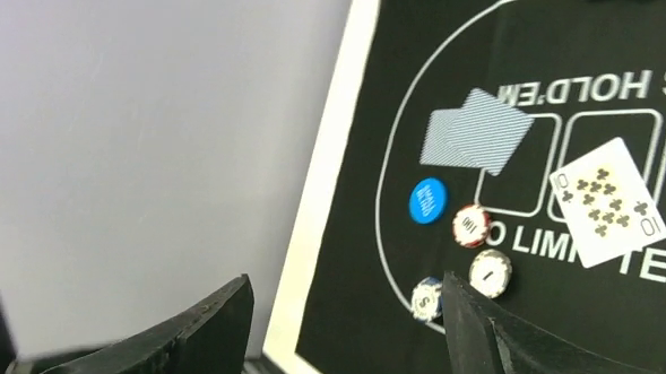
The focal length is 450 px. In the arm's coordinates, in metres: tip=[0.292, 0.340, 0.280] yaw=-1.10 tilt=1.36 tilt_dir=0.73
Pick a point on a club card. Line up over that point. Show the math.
Club card: at (612, 215)
Spot straight below the gripper: (643, 341)
Error right in the image ≈ 0.000 m
Error up in the image ≈ 0.094 m
Image right, in the arm's axes = (cos(yaw), sin(yaw)) = (cos(-1.10), sin(-1.10)) = (0.454, -0.891)
Image up, in the arm's axes = (-sin(yaw), cos(yaw)) = (0.891, 0.454)
Move = error right × image right + error up × image up = 0.000 × (0.454, -0.891) + 0.094 × (0.891, 0.454) = (0.084, 0.043) m
Target = tip + move = (0.292, 0.340) + (0.084, 0.043) = (0.376, 0.383) m
Length of the move = √(0.084² + 0.043²) = 0.094 m
Already lined up (within 0.02 m)? 0.094 ≥ 0.02, so no
